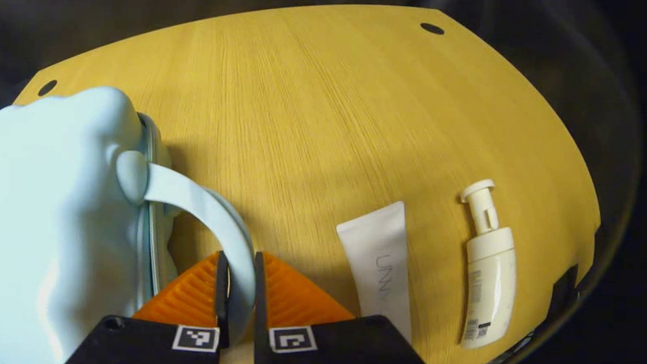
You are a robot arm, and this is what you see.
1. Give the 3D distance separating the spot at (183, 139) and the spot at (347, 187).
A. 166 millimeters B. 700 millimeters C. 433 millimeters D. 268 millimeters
A
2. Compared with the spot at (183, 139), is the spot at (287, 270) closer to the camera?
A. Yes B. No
A
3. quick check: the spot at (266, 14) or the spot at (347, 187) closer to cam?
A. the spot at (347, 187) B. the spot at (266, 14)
A
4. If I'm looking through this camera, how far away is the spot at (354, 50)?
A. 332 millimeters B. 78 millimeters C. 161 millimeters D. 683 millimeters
A
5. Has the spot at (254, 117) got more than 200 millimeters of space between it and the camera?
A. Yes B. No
A
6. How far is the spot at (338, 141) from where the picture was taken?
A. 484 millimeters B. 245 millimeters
B
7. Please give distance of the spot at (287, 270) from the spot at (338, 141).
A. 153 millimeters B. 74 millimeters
A
